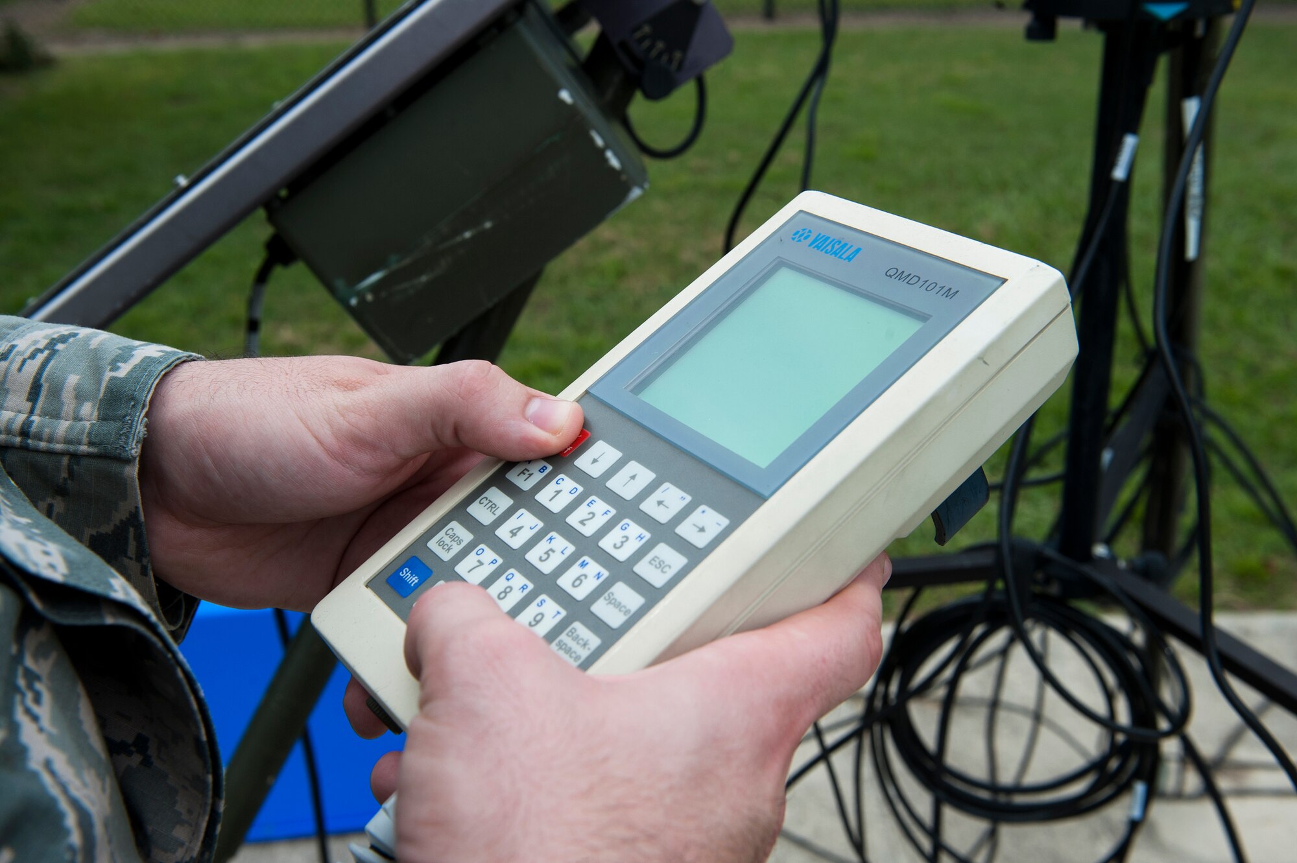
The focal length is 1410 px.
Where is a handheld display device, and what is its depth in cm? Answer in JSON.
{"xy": [737, 446], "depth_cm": 38.2}
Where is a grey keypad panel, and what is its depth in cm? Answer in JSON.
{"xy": [578, 534], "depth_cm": 38.3}
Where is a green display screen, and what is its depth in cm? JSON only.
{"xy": [774, 362], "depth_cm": 40.1}
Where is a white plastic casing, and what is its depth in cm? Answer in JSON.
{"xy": [820, 493], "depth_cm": 35.3}
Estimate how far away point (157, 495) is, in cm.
43.9
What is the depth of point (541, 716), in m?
0.320
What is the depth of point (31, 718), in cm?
32.9
